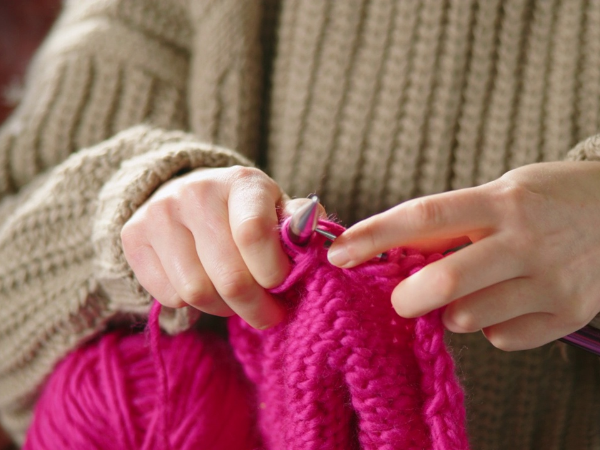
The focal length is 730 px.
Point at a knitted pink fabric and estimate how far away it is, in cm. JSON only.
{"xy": [350, 361], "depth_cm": 34.6}
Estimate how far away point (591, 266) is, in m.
0.36
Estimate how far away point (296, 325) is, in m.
0.35
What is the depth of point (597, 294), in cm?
35.9
